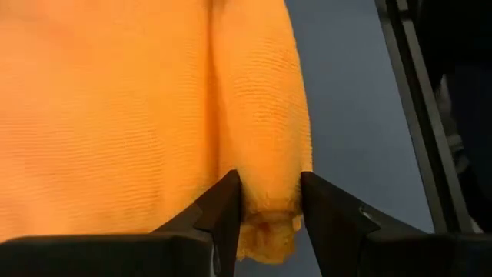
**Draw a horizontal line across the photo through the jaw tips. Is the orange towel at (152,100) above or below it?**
Above.

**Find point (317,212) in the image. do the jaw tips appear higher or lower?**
Higher.

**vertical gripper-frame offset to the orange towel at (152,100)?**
0.033 metres up.

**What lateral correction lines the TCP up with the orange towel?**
0.056 metres to the left.

